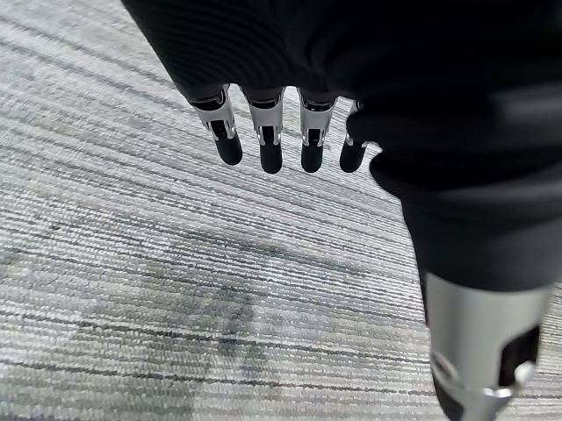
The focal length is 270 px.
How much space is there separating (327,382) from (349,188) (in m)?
0.243

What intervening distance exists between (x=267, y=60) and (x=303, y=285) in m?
0.230

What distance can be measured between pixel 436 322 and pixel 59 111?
350mm

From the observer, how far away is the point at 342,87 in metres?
0.062

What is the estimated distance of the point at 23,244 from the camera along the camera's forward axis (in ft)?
0.660

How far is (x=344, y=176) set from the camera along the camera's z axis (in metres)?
0.391

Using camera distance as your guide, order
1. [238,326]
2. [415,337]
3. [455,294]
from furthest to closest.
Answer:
[415,337] > [238,326] > [455,294]

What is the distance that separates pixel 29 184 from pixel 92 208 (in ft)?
0.162

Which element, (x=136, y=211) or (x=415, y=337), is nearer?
(x=136, y=211)

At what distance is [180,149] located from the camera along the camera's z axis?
300mm

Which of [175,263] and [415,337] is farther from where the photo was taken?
[415,337]

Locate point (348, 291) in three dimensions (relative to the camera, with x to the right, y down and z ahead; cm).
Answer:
(6.6, 7.1, 29.8)

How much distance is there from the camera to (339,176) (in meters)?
0.386

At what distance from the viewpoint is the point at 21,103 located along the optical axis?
0.253 metres

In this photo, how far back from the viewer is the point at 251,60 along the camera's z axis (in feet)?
0.259

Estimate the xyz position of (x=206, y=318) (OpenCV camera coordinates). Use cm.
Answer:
(-6.6, 7.7, 22.7)

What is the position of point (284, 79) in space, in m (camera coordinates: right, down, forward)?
(-0.001, -0.046, 0.086)

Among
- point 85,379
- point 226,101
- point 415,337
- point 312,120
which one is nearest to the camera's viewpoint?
point 226,101

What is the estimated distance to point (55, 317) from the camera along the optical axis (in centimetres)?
18.8

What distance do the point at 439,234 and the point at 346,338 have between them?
23.7cm

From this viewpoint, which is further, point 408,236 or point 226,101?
point 408,236

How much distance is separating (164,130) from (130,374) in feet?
0.785

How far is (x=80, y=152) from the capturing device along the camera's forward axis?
253 mm
